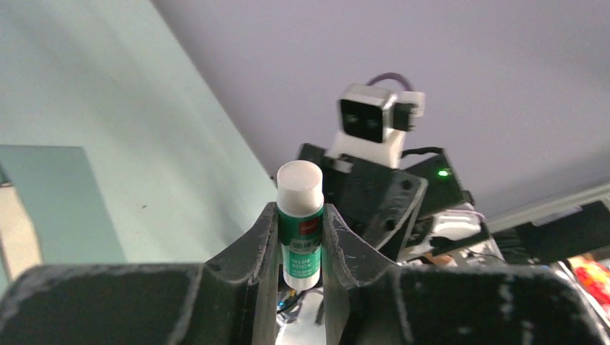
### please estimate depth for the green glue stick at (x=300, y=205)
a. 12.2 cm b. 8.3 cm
a.

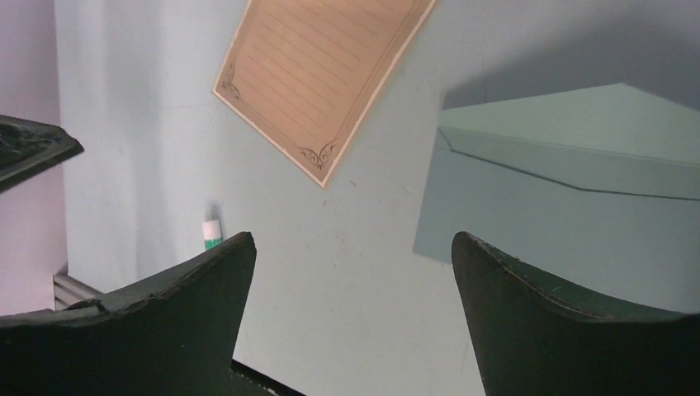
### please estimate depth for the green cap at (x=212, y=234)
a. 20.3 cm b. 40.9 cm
b.

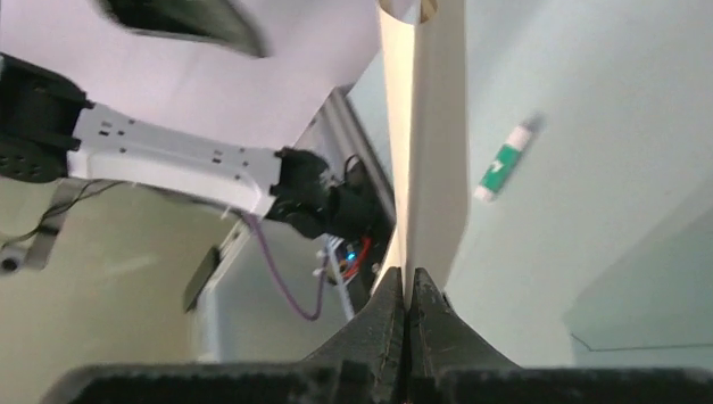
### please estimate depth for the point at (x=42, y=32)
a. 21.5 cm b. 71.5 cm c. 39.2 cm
b.

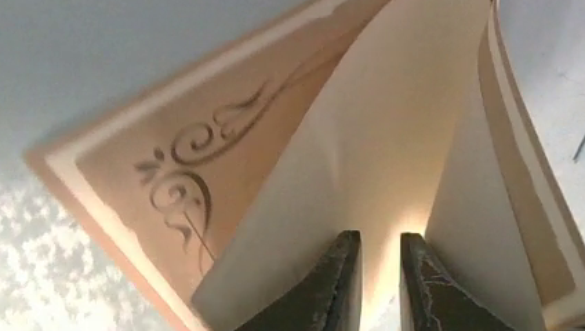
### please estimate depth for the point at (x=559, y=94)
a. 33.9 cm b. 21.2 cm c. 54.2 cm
b.

